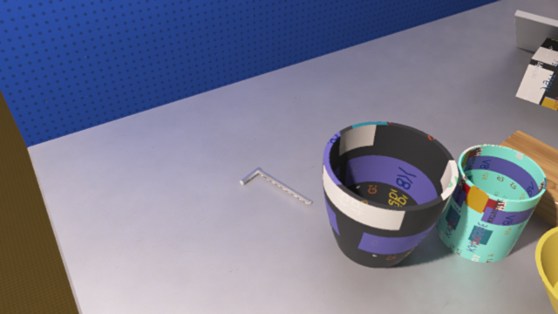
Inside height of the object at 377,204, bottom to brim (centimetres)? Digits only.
7

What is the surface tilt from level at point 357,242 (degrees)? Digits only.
78

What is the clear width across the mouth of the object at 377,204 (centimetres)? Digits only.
8

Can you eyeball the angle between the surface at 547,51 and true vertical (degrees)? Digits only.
90

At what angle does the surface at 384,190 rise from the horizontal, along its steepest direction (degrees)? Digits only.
75

